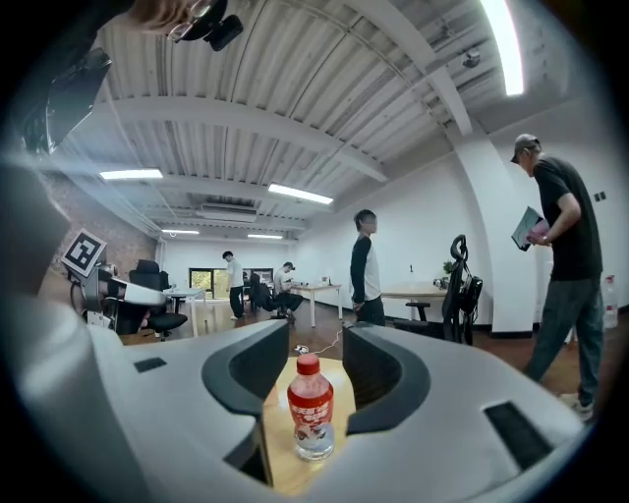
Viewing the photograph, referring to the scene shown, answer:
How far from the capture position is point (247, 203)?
3.52 metres

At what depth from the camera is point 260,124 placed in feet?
4.21

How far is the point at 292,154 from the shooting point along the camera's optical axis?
6.919ft

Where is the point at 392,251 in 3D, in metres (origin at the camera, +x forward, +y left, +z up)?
(2.449, -1.309, -0.067)

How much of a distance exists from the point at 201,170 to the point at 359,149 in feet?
8.97

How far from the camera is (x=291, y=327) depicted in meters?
2.50

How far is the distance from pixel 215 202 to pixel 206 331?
293.2cm

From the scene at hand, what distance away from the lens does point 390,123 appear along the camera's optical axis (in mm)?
1517

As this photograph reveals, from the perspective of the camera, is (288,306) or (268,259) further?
(268,259)

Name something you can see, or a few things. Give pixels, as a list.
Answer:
- bottle [312,407]

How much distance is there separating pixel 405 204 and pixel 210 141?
124.14 inches

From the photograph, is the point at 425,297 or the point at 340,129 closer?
the point at 425,297

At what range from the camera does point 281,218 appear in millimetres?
4612

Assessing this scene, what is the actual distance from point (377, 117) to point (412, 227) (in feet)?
5.53

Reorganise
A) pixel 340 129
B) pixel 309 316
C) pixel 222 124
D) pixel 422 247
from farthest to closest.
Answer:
pixel 309 316, pixel 422 247, pixel 340 129, pixel 222 124

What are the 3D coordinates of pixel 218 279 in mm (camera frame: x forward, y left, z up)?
(4394, 3349, -1056)

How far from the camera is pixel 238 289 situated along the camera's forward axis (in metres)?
2.93

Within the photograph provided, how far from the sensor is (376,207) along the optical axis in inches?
106.79
